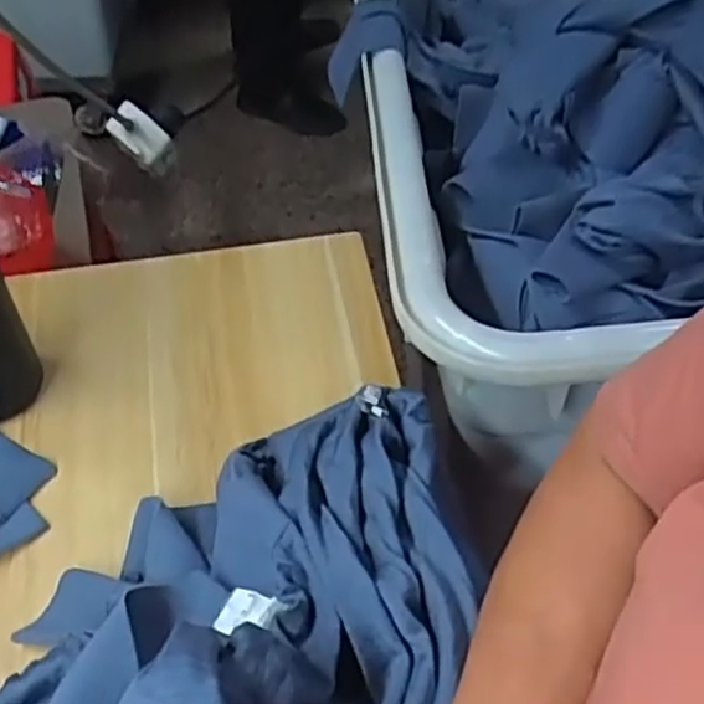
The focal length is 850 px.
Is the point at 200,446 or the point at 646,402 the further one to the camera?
the point at 200,446

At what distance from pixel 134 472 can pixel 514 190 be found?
14.92 inches

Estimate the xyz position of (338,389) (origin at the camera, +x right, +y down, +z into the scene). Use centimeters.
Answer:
(-1.2, 3.2, 66.7)

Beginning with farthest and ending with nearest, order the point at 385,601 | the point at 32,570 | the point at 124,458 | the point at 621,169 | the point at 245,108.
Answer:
the point at 245,108 → the point at 621,169 → the point at 124,458 → the point at 32,570 → the point at 385,601

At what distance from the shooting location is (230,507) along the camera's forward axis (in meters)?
0.535

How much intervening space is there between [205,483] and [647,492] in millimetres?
349

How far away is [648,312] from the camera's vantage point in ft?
2.105

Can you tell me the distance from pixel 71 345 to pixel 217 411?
0.461ft

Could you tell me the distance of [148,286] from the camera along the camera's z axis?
2.407 ft

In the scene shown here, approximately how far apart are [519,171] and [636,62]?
0.117 meters

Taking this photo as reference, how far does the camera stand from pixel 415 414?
58.0 centimetres

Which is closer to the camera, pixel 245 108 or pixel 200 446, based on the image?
pixel 200 446

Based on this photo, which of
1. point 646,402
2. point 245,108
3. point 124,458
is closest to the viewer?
point 646,402

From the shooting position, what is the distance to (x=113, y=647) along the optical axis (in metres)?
0.425

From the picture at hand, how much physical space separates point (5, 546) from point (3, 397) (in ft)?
0.423

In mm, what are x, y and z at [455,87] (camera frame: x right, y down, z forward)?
(95, -249, 854)

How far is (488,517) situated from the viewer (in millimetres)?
804

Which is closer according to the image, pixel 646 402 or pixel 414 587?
pixel 646 402

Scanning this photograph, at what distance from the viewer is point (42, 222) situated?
88.3cm

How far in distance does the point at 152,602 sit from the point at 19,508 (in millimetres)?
182

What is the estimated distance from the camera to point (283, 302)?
71.9cm

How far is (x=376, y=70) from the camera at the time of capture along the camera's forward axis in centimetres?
81.5

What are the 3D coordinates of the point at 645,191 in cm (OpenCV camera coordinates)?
(21.7, -11.6, 67.1)
